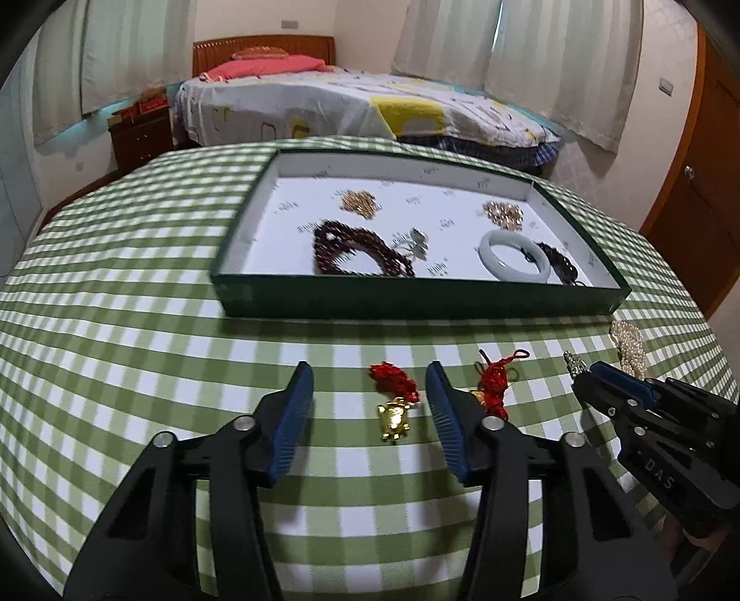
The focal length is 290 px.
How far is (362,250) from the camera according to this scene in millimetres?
211

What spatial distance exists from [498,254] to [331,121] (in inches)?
19.21

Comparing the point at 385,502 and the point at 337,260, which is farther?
the point at 337,260

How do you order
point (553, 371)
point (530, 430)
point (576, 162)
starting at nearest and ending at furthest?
point (530, 430) < point (553, 371) < point (576, 162)

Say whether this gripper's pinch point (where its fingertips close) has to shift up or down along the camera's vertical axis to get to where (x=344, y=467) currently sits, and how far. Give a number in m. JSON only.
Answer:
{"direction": "down", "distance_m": 0.040}

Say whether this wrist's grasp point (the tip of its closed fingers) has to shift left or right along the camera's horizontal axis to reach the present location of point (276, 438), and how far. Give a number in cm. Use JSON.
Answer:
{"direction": "left", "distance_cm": 2.7}

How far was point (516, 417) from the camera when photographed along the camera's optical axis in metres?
0.133

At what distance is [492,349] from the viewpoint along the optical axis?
0.164 m

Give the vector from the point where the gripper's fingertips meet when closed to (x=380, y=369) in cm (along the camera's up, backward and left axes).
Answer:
(0.0, -0.7, -0.5)

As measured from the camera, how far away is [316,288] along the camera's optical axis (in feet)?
0.471

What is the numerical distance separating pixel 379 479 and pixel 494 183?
0.345 meters

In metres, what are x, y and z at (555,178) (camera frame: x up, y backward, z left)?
(0.731, -1.352, -1.127)

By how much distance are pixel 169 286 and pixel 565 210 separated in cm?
39.7

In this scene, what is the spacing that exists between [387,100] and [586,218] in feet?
1.418

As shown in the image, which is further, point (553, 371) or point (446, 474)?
point (553, 371)

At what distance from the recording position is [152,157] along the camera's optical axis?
1344 mm

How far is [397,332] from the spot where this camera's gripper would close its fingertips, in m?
0.042

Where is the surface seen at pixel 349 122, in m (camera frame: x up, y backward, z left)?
(0.349, -0.489, 0.042)

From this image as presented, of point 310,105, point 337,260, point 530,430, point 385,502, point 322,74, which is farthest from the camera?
point 322,74

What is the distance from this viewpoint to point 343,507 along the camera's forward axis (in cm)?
9.7

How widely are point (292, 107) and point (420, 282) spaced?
26.99 inches

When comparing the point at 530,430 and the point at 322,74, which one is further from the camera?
the point at 322,74

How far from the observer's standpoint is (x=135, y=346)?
0.429 ft

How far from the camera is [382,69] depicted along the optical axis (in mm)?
1804

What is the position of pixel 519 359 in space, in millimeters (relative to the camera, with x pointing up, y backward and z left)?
(-39, -160, -94)

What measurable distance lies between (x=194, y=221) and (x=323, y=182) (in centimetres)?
14.0

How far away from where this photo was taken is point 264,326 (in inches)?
6.18
